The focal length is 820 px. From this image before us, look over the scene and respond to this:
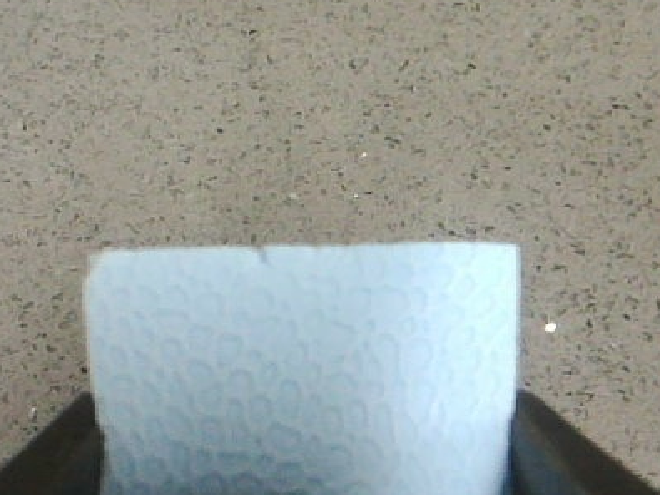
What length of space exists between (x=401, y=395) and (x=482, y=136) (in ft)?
0.614

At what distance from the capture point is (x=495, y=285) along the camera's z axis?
0.347ft

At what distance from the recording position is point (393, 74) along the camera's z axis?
0.941 feet

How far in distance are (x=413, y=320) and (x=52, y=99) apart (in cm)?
23.3

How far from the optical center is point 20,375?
0.846ft

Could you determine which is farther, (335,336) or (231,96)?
(231,96)

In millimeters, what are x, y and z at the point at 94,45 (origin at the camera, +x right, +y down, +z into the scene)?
(-88, -75, 304)

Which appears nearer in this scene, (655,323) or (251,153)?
(655,323)

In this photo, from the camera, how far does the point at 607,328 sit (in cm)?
24.6

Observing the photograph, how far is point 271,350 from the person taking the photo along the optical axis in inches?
3.94

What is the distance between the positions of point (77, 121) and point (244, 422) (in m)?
0.219

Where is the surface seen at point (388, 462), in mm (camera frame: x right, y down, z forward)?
(7, 26, 99)

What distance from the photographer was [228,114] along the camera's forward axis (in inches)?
11.30

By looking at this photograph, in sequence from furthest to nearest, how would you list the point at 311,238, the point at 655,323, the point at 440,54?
1. the point at 440,54
2. the point at 311,238
3. the point at 655,323

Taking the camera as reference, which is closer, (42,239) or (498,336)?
(498,336)

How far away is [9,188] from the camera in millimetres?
285

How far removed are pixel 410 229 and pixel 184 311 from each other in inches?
6.68

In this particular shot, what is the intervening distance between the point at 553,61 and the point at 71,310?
182mm

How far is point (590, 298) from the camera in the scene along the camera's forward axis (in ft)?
0.821

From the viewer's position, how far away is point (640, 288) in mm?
250

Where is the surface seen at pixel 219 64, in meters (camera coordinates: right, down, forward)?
(-0.040, -0.066, 0.295)

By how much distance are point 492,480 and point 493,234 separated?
165mm

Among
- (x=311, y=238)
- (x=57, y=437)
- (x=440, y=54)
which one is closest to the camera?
(x=57, y=437)
